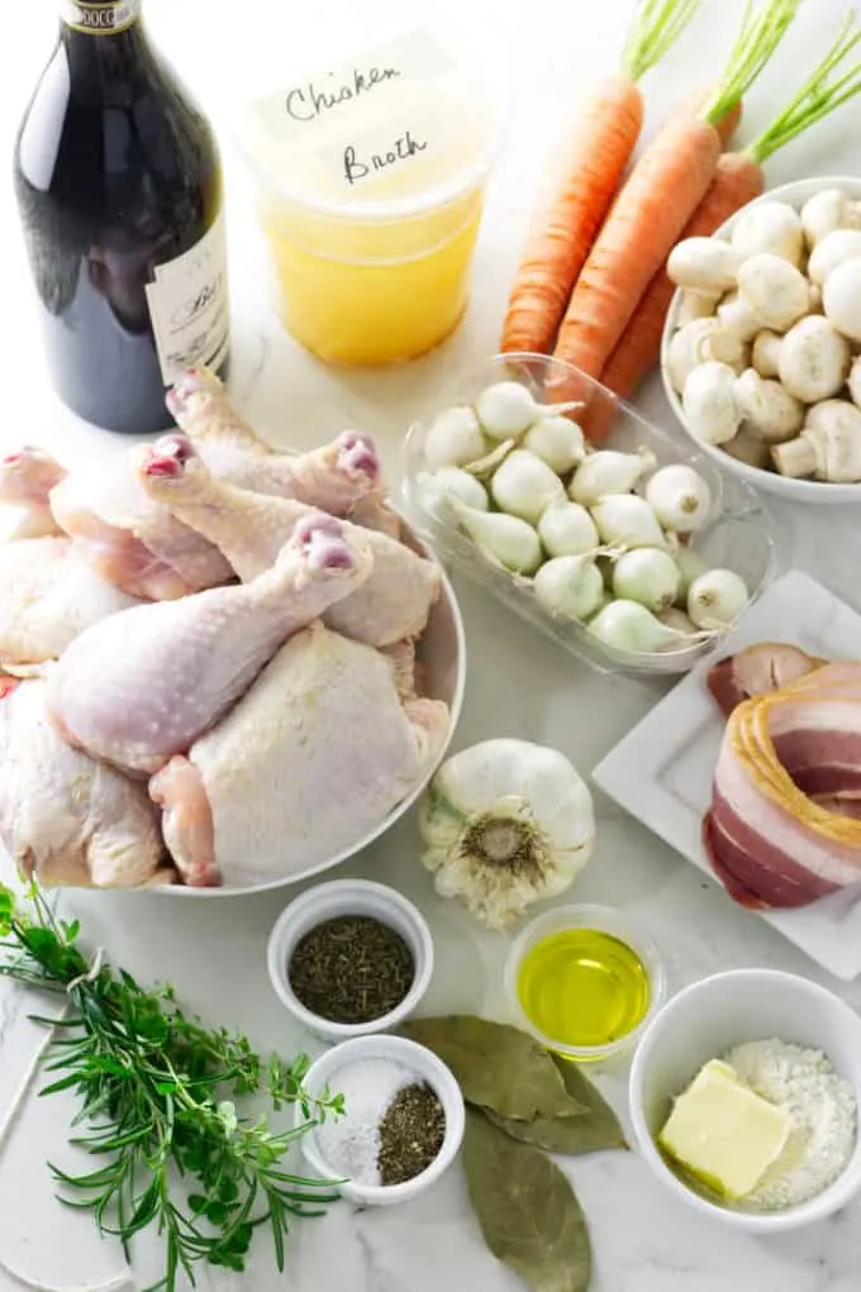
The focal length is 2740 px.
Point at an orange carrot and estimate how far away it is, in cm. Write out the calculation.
Location: (661, 290)
Endpoints: (589, 437), (746, 156)
Size in pixels = √((746 − 589)² + (437 − 156)²) = 322 px
Physical size ≈ 13.2 cm
Distance from the camera = focal length × physical size / size in pixels = 2740 × 13.2 / 322 = 112.3 cm
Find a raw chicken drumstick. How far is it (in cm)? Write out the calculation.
Location: (195, 653)
Endpoints: (63, 735), (364, 544)
Size in pixels = √((364 − 63)² + (735 − 544)²) = 356 px
Physical size ≈ 12.1 cm
Distance from the camera = focal length × physical size / size in pixels = 2740 × 12.1 / 356 = 93.1 cm
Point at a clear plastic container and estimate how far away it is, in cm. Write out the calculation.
Location: (626, 432)
Endpoints: (414, 424), (757, 595)
Size in pixels = √((757 − 414)² + (595 − 424)²) = 383 px
Physical size ≈ 14.8 cm
Distance from the camera = focal length × physical size / size in pixels = 2740 × 14.8 / 383 = 105.9 cm
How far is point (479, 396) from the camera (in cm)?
106.1
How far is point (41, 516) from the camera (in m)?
1.000
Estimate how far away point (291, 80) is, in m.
1.032
